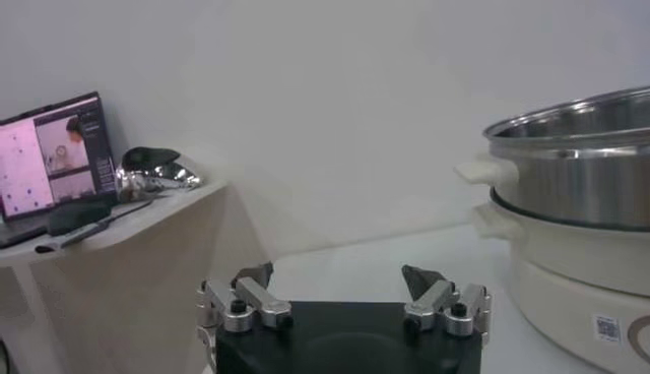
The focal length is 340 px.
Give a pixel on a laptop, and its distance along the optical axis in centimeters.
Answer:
[51,152], 81.7 centimeters

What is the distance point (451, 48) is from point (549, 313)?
50.0cm

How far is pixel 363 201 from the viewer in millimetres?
737

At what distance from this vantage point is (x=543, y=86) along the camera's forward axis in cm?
62.1

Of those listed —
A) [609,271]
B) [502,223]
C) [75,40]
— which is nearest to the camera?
[609,271]

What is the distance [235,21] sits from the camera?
70.4 cm

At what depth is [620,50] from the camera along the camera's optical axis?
0.580m

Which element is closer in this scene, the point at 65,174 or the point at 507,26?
the point at 507,26

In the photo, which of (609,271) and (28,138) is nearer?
(609,271)

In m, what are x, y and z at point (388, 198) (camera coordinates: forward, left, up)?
(0.724, -0.134, -0.022)

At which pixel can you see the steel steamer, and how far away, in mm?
(579, 173), 259 mm

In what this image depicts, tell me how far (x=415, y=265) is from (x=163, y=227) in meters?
0.629

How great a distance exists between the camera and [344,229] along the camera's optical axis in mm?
758

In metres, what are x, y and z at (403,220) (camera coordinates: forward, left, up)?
(0.728, -0.168, -0.068)

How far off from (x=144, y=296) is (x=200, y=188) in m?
0.428

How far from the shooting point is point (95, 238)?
448 millimetres

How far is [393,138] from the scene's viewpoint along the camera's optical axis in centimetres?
69.5

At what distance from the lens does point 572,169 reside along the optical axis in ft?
0.861

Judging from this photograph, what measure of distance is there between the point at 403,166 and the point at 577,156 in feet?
1.469
